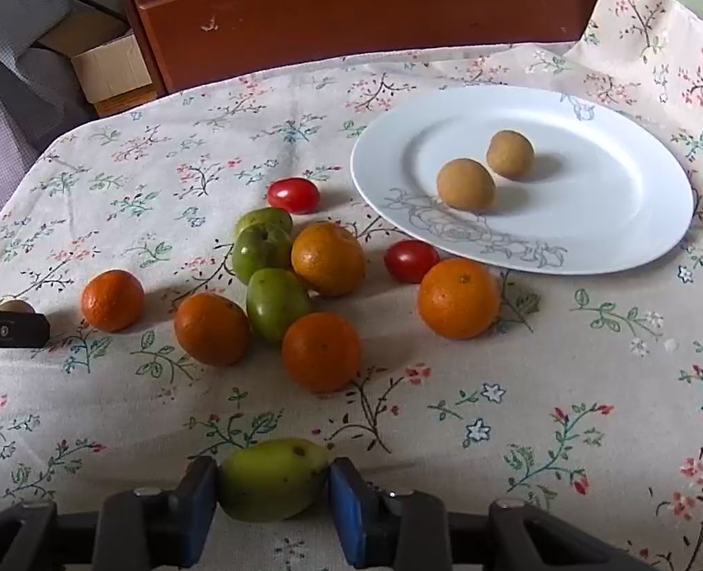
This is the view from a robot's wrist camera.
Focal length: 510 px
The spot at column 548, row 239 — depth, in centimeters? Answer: I'd estimate 24.0 centimeters.
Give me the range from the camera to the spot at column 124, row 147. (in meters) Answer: Around 0.411 meters.
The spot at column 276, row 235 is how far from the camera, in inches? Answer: Close to 9.2 inches.
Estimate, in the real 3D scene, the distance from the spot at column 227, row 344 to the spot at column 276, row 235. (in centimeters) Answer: Estimated: 5.9 centimeters.
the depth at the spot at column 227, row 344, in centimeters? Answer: The camera is 20.2 centimeters from the spot at column 227, row 344.
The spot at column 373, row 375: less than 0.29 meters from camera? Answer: yes
